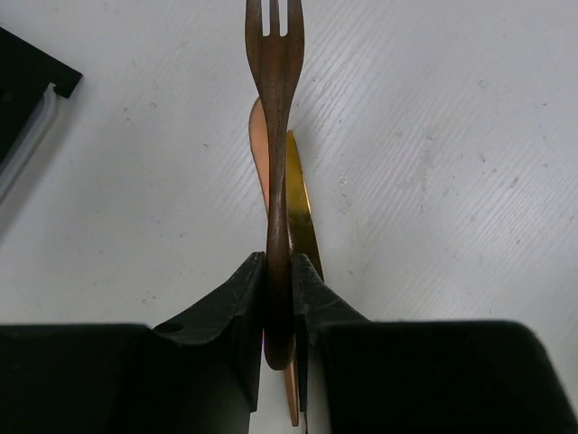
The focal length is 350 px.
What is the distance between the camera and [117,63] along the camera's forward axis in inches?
8.94

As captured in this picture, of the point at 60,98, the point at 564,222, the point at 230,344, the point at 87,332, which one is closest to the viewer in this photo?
the point at 87,332

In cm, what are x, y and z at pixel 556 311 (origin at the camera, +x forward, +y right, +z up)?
(21.2, 16.1, -5.4)

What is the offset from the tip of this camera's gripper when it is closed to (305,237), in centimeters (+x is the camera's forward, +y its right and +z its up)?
(6.9, 1.4, 0.7)

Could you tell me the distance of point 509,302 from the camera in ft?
0.70

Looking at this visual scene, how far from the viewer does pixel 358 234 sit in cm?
21.9

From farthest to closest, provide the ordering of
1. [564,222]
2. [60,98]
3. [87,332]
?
[60,98] > [564,222] > [87,332]

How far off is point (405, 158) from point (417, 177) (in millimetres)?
14

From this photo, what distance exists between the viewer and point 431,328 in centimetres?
3.3

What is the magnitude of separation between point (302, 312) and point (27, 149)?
0.785 ft

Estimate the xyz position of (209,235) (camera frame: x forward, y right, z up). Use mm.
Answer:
(226, -53, -9)

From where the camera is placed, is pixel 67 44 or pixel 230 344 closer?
pixel 230 344

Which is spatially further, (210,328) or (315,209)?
(315,209)

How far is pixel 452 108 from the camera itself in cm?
21.2

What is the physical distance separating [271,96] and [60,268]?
195 mm

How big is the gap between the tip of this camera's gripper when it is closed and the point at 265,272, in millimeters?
19

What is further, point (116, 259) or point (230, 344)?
point (116, 259)

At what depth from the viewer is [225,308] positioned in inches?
3.42

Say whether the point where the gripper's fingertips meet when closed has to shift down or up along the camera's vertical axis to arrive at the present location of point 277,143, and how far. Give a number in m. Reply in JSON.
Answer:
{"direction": "up", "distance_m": 0.046}

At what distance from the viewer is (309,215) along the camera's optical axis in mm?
218

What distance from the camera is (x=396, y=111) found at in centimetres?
21.5

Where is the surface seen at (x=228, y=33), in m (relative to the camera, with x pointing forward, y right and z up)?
(0.221, -0.040, 0.119)

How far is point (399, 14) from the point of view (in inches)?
8.38

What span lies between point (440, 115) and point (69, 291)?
0.27 meters

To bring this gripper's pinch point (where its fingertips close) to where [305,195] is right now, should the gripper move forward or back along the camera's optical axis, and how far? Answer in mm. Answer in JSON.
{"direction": "forward", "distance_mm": 68}

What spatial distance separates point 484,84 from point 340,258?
5.35 inches

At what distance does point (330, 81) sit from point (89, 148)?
0.16 meters
